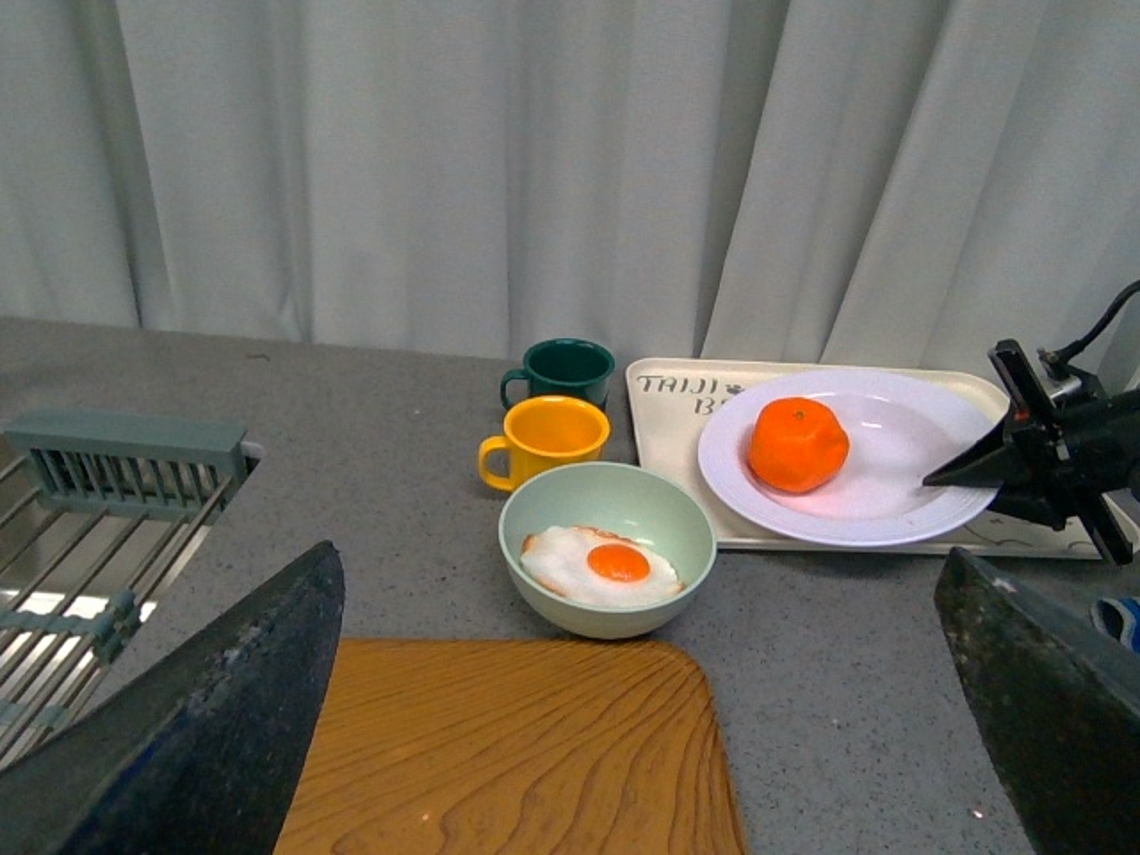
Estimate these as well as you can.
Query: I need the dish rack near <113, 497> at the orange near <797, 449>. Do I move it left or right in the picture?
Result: right
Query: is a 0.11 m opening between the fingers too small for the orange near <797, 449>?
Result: nope
